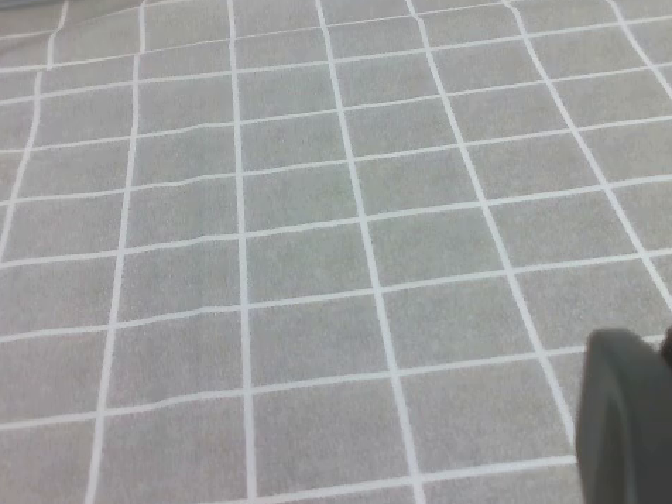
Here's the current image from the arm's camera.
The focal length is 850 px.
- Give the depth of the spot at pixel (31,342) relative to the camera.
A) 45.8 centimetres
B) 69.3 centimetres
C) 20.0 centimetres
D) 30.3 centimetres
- D) 30.3 centimetres
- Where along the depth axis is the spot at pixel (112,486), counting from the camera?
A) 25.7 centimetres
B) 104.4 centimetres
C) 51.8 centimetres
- A) 25.7 centimetres
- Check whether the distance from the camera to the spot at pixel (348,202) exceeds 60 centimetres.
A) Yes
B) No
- B) No
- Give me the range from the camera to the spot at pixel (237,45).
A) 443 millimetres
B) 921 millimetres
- A) 443 millimetres
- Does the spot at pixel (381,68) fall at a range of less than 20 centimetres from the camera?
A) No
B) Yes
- A) No
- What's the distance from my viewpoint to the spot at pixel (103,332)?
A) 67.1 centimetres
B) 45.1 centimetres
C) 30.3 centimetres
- C) 30.3 centimetres
